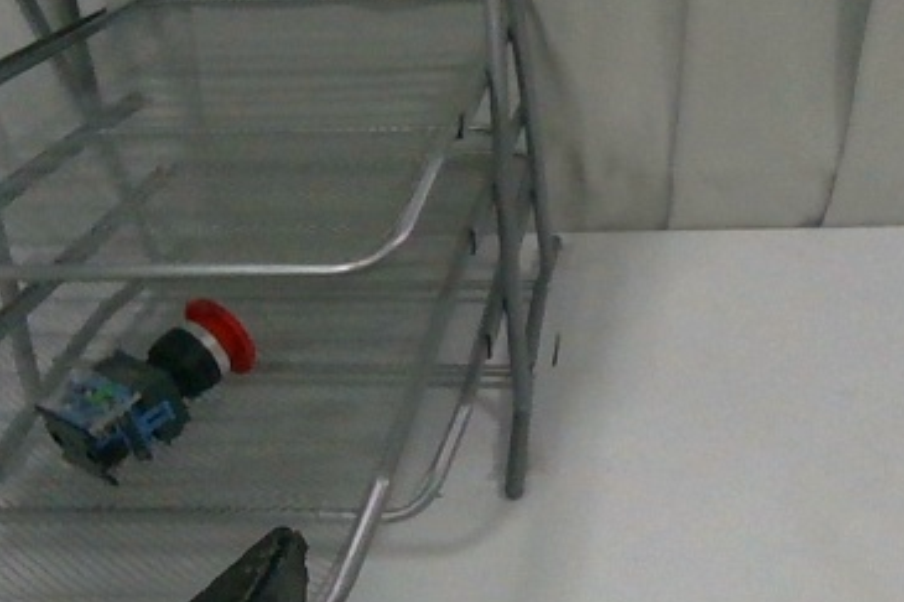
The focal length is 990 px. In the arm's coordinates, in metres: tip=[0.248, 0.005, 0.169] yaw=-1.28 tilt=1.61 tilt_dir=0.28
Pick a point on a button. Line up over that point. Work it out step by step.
Button: pixel (149, 387)
Going straight down, the gripper lands: below the image
Error right in the image ≈ -0.184 m
Error up in the image ≈ 0.248 m
Image right, in the arm's axes = (cos(yaw), sin(yaw)) = (cos(-1.28), sin(-1.28)) = (0.287, -0.958)
Image up, in the arm's axes = (-sin(yaw), cos(yaw)) = (0.958, 0.287)
Move = error right · image right + error up · image up = -0.184 · (0.287, -0.958) + 0.248 · (0.958, 0.287) = (0.185, 0.247) m
Target = tip + move = (0.248, 0.005) + (0.185, 0.247) = (0.433, 0.252) m
Length of the move = √(0.185² + 0.247²) = 0.309 m
Lined up already (within 0.02 m)? 0.309 ≥ 0.02, so no
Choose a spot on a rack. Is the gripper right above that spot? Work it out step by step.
Rack: pixel (513, 325)
Going straight down, the gripper lands: below the image
Error right in the image ≈ -0.051 m
Error up in the image ≈ 0.361 m
Image right, in the arm's axes = (cos(yaw), sin(yaw)) = (cos(-1.28), sin(-1.28)) = (0.287, -0.958)
Image up, in the arm's axes = (-sin(yaw), cos(yaw)) = (0.958, 0.287)
Move = error right · image right + error up · image up = -0.051 · (0.287, -0.958) + 0.361 · (0.958, 0.287) = (0.331, 0.152) m
Target = tip + move = (0.248, 0.005) + (0.331, 0.152) = (0.579, 0.157) m
Length of the move = √(0.331² + 0.152²) = 0.364 m
Lined up (within 0.02 m)? 0.364 ≥ 0.02, so no
